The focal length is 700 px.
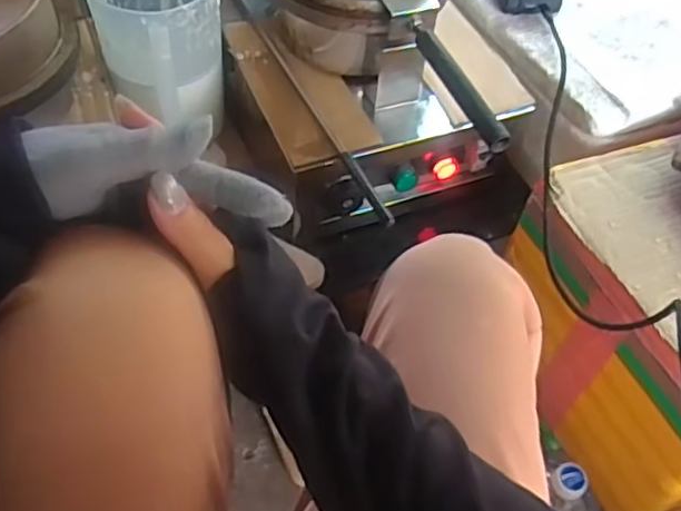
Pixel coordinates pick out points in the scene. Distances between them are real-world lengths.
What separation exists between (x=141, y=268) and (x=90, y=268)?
2.1cm

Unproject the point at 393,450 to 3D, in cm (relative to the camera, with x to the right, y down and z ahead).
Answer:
(2.4, 8.8, 32.5)

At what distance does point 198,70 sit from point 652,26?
52.6cm

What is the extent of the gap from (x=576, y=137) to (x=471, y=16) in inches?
8.30

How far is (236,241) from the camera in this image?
0.334 m

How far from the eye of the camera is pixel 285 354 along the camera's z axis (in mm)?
322

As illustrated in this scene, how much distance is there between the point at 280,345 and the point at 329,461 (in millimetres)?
58

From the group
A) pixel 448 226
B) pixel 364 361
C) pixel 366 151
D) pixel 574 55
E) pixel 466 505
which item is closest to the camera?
pixel 466 505

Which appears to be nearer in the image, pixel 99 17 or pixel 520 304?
pixel 520 304

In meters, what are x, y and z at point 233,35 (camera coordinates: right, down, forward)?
(-0.121, -0.248, 0.771)

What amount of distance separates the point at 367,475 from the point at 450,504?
3.8 cm

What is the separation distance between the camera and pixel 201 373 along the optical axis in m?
0.311

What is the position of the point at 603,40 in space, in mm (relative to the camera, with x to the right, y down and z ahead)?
(297, -243, 772)

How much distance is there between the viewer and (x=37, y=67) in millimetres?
581

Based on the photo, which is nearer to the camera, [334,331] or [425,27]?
[334,331]

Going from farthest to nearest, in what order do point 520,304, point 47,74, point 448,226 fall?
point 448,226
point 47,74
point 520,304

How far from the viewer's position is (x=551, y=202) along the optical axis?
2.085ft

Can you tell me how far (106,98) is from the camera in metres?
0.728

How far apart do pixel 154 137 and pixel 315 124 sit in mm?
389

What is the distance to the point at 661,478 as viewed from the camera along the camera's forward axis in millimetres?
623

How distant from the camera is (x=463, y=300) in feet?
1.584

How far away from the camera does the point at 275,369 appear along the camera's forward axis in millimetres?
321

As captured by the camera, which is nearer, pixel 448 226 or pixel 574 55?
pixel 574 55
